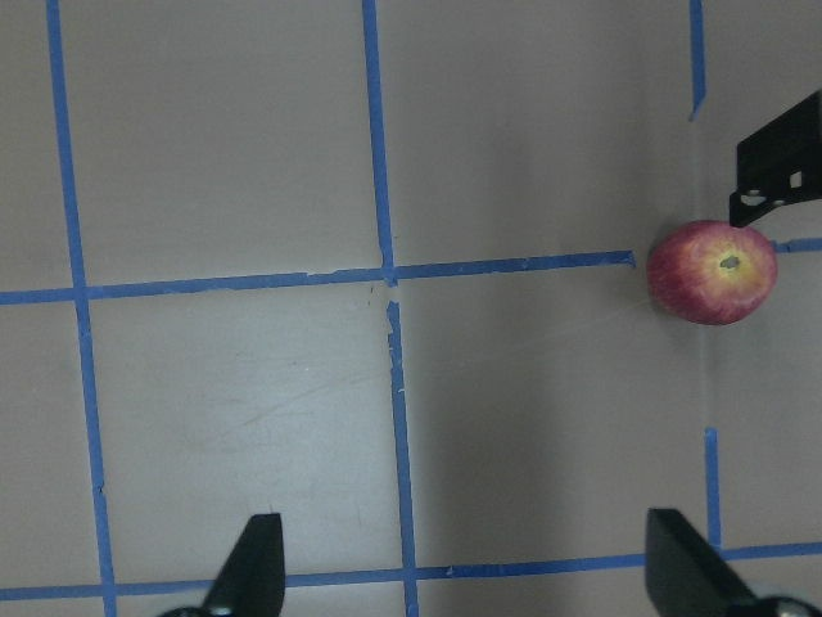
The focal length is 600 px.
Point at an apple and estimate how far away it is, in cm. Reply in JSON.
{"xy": [712, 273], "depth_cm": 38.9}
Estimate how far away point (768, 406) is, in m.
0.458
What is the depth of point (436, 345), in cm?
45.8
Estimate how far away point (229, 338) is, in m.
0.459
